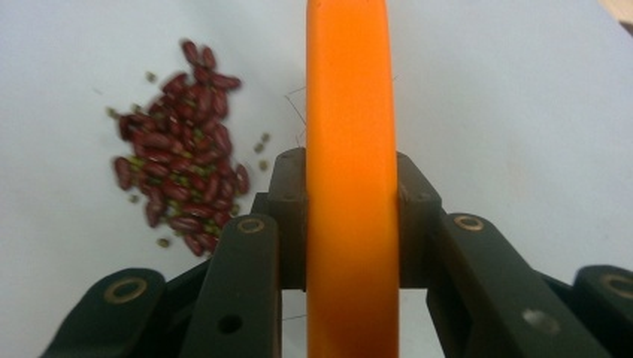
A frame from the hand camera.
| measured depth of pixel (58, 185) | 163 millimeters |
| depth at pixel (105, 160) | 168 millimeters |
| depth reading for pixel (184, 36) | 184 millimeters |
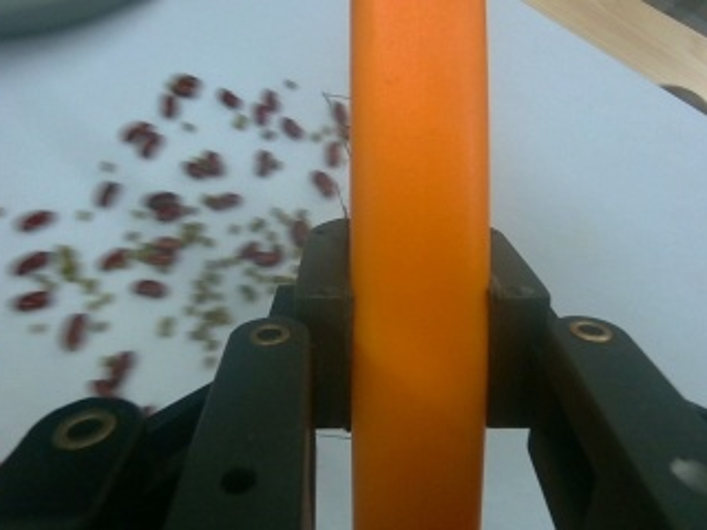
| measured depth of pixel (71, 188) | 252 millimeters |
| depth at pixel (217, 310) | 227 millimeters |
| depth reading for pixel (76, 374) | 212 millimeters |
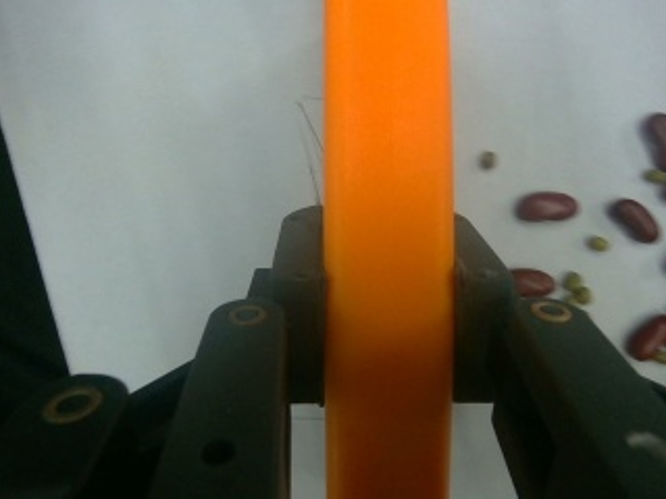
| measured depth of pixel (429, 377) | 64 millimeters |
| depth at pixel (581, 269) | 132 millimeters |
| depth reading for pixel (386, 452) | 65 millimeters |
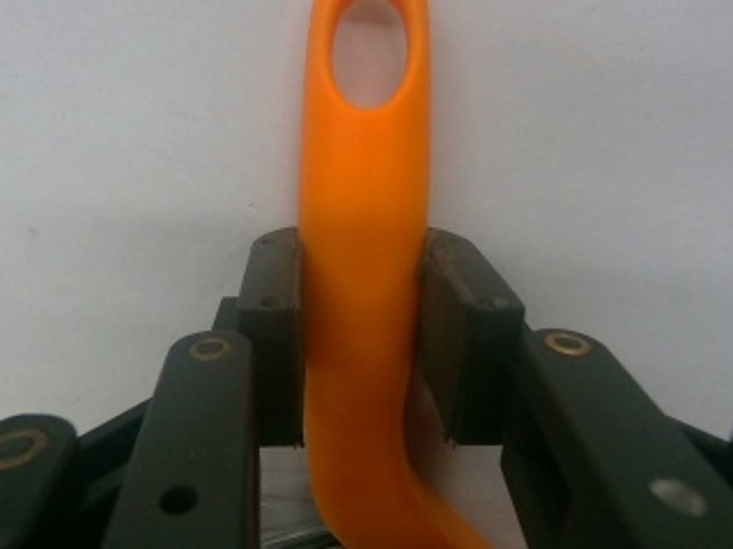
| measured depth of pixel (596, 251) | 111 millimeters |
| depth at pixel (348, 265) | 86 millimeters |
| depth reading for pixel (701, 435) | 69 millimeters |
